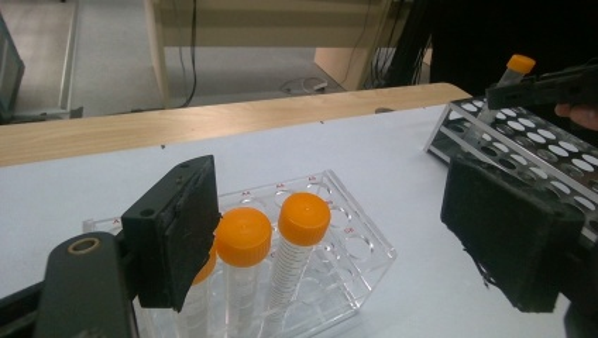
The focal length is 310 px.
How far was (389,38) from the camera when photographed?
69.17 inches

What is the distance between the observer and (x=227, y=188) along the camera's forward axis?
0.965ft

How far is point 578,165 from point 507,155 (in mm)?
59

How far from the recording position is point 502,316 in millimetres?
240

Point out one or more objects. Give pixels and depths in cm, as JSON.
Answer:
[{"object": "single tube", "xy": [518, 68], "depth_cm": 29.9}, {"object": "metal rack", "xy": [536, 141], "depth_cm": 31.4}, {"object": "capped tubes", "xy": [302, 233], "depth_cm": 12.1}]

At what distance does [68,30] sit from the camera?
2.124 m

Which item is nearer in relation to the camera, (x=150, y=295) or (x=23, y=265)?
(x=150, y=295)

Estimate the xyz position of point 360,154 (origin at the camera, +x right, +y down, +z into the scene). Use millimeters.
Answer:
(75, -18, 372)

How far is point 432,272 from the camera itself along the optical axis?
26.0 centimetres

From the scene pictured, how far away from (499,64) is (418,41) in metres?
0.393

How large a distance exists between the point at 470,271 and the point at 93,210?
32.5 cm

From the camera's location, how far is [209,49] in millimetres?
2247

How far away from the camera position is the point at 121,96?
63.66 inches

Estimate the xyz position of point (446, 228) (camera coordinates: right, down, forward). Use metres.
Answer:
(0.146, 0.059, 0.302)

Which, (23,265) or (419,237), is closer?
(23,265)

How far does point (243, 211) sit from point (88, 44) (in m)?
2.495

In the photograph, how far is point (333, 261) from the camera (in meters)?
0.172

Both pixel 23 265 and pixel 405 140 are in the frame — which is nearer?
pixel 23 265
